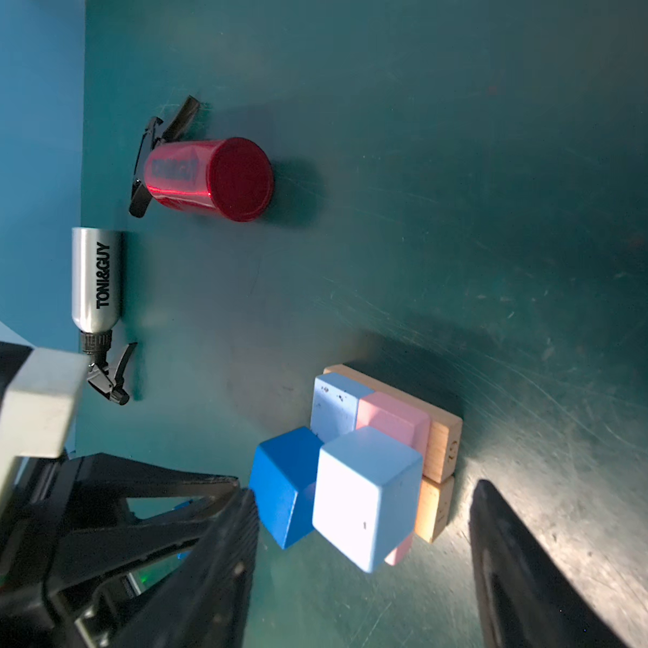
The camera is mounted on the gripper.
If you reflected this image in a mirror held along its side edge, would the reflection show the silver cylinder at (96, 244) to the left or right of the light-blue block at (370, 468)?
Options: right | left
Answer:
right
If the light-blue block at (370, 468) is going to bump into the silver cylinder at (96, 244) by moving sideways, it has to move which way in the picture, right or left?
Options: left | right
Answer:
left
If a depth map placed the silver cylinder at (96, 244) at the distance where the light-blue block at (370, 468) really is, would the mapped distance for the silver cylinder at (96, 244) be too high or too low?
Options: too high | too low
Answer:
too low
